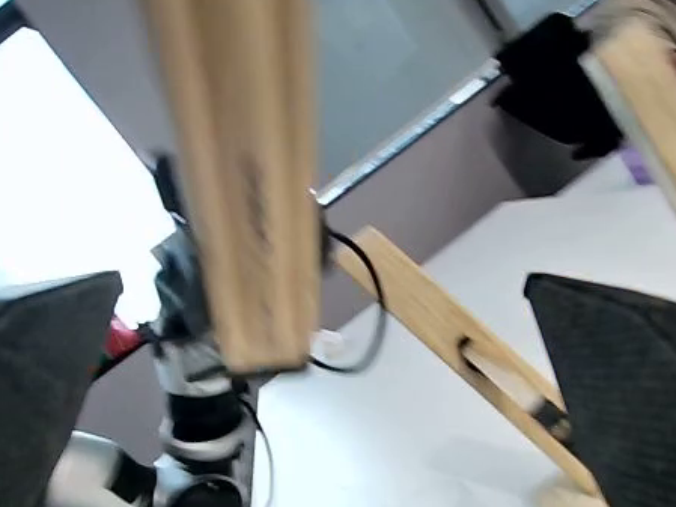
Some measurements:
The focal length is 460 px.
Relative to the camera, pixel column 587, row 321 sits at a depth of 75 mm.
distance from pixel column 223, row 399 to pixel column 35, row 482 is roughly 320 mm
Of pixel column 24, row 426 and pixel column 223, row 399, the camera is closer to pixel column 24, row 426.
